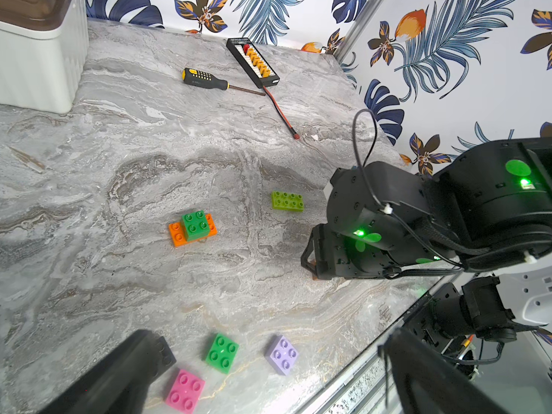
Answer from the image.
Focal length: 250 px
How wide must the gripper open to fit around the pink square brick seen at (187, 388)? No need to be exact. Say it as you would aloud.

Three centimetres

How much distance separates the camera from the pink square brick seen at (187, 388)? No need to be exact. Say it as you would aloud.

Twenty-eight centimetres

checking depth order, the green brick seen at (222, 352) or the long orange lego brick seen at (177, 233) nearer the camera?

The green brick

